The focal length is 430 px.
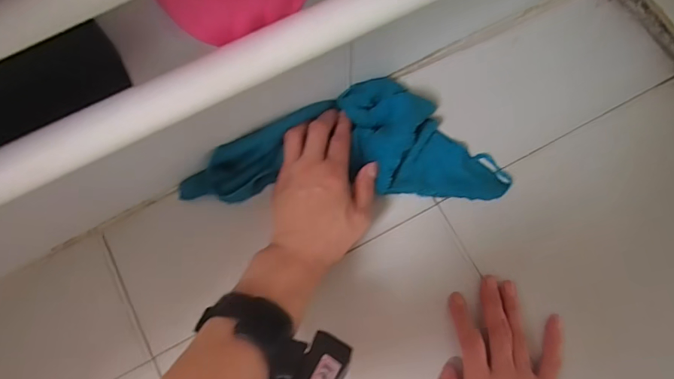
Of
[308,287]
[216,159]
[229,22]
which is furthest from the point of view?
[216,159]

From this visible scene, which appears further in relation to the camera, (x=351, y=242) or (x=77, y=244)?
(x=77, y=244)

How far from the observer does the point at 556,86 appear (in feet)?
1.487

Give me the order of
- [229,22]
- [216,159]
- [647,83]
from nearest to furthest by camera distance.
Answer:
[229,22] → [216,159] → [647,83]

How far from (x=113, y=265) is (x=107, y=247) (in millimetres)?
19

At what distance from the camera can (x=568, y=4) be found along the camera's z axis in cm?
46.1

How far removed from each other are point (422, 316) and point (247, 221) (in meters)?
0.192

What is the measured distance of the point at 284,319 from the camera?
11.82 inches

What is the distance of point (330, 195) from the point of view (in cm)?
35.9

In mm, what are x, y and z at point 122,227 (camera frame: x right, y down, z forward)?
(-206, 37, 410)

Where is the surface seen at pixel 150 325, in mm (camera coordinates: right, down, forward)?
(-172, 125, 392)

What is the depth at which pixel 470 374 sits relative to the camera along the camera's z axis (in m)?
0.354

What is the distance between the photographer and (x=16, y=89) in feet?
0.735

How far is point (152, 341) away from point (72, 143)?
243mm

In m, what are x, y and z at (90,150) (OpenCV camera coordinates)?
(-0.122, -0.020, 0.212)

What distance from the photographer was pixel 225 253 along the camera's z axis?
16.13 inches

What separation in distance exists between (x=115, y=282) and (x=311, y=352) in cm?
21.9

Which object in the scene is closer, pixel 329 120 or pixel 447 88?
pixel 329 120

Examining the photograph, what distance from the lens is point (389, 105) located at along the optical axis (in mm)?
411

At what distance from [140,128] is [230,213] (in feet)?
0.681

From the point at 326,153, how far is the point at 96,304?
0.853 ft

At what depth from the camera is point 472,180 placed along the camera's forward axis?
1.350 ft

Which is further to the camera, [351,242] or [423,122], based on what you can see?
[423,122]
